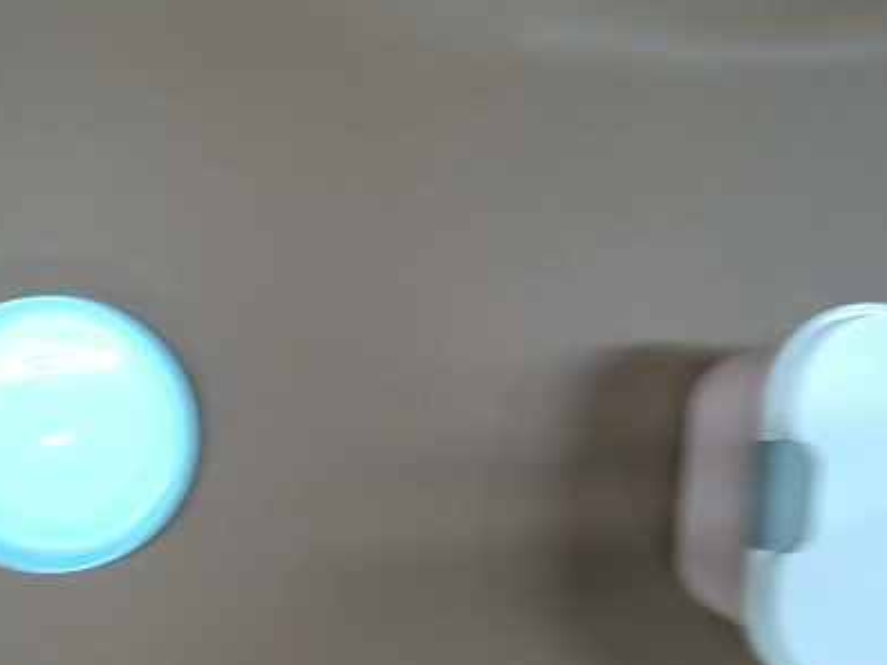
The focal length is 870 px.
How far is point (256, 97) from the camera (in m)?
0.602
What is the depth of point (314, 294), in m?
0.615
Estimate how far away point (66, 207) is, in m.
0.589
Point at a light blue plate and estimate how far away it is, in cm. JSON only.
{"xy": [48, 410], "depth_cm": 59.0}
